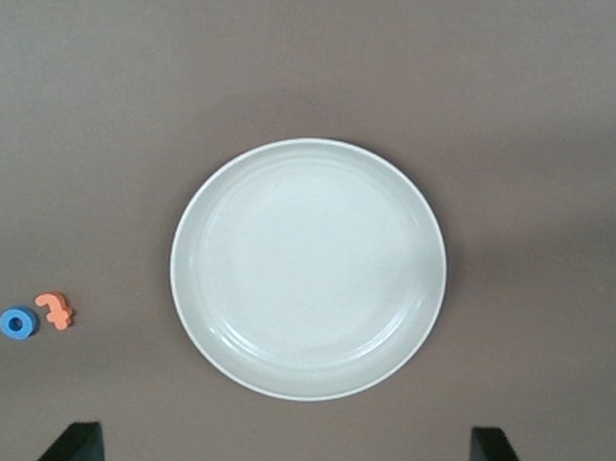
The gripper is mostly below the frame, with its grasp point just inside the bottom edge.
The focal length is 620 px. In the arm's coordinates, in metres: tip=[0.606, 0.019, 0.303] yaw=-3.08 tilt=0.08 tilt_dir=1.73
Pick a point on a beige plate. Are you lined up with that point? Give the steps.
Beige plate: at (308, 269)
Where the gripper would land: (311, 216)
Error right in the picture ≈ -0.004 m
Error up in the picture ≈ -0.041 m
Picture right, in the arm's axes = (cos(yaw), sin(yaw)) = (cos(-3.08), sin(-3.08)) = (-0.998, -0.062)
Picture up, in the arm's axes = (-sin(yaw), cos(yaw)) = (0.062, -0.998)
Move = error right × picture right + error up × picture up = -0.004 × (-0.998, -0.062) + (-0.041) × (0.062, -0.998) = (0.001, 0.041) m
New position = tip + move = (0.606, 0.019) + (0.001, 0.041) = (0.607, 0.060) m
Length of the move = √(0.001² + 0.041²) = 0.041 m
Lined up (within 0.02 m)? 0.041 ≥ 0.02, so no
